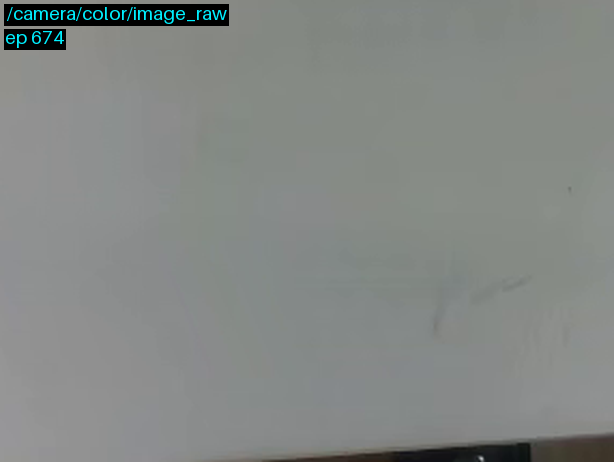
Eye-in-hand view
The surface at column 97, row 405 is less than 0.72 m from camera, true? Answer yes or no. Yes.
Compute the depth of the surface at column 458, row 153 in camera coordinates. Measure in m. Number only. 0.407
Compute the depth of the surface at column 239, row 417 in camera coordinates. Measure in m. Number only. 0.401
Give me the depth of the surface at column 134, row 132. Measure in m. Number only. 0.416
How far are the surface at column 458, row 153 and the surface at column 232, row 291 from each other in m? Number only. 0.081
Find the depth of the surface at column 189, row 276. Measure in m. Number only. 0.408
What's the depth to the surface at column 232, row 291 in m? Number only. 0.407
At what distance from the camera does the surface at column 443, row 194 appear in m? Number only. 0.406
